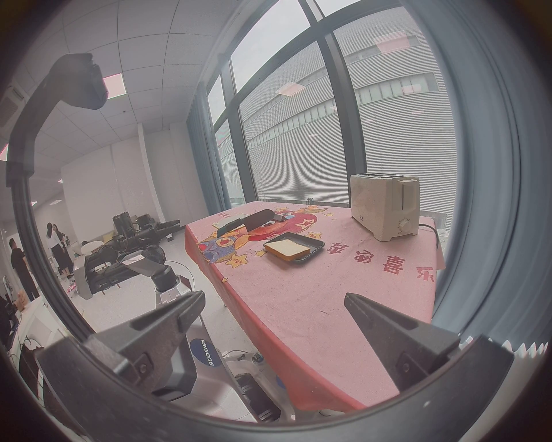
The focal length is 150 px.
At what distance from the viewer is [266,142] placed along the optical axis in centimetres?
145.5

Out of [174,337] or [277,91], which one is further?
[277,91]

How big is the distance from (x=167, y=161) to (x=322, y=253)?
166.57 inches

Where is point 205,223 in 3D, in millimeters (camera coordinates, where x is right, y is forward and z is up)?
(-436, 880, -21)

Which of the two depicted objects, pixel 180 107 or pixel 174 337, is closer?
pixel 174 337

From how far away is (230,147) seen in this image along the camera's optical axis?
2.082m

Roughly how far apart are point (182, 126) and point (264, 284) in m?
4.463

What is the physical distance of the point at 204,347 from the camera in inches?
9.38

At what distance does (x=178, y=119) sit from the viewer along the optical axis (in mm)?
2817

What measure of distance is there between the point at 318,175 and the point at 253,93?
1.194 meters

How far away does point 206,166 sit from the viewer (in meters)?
2.541

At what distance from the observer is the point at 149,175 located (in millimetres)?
2716

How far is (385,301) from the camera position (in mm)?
182

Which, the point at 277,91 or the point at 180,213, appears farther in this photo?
the point at 180,213

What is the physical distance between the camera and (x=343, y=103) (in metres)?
0.691

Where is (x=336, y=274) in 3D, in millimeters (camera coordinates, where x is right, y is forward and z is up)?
(119, 272, -107)

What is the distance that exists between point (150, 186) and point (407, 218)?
13.585 feet

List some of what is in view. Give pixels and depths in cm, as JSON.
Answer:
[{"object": "bread", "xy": [287, 248], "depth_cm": 36.8}]
